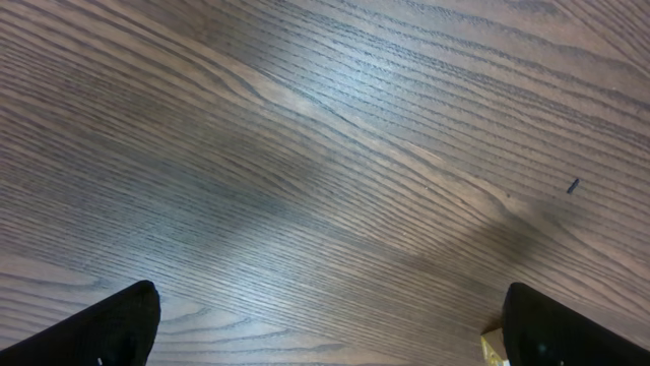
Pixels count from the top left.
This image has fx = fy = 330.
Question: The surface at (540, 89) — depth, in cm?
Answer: Around 22.9 centimeters.

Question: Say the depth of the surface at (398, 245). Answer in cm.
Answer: I'd say 24.5 centimeters.

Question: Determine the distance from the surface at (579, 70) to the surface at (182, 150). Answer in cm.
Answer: Approximately 27.4 centimeters.

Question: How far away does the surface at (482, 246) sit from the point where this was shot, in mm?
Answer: Around 259 millimeters.

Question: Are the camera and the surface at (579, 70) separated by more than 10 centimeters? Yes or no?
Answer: yes

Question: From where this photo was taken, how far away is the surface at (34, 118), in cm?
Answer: 17.8 centimeters or so.

